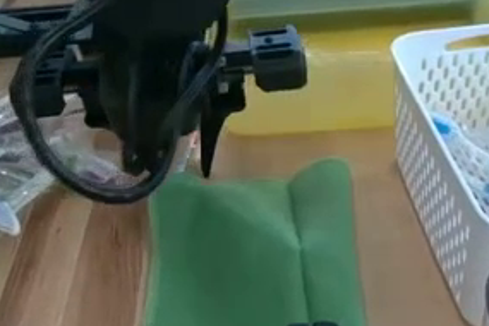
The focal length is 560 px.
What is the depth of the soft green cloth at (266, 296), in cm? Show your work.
Physical span: about 12.4 cm
Opposite edges: (147, 308), (359, 287)
Span in the image = sqrt((359 - 147)^2 + (308 - 287)^2) = 213 px
Distance = focal length * physical span / span in the image = 560 * 12.4 / 213 = 32.6 cm
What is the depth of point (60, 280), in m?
0.35
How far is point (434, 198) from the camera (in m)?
0.31
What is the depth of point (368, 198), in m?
0.38
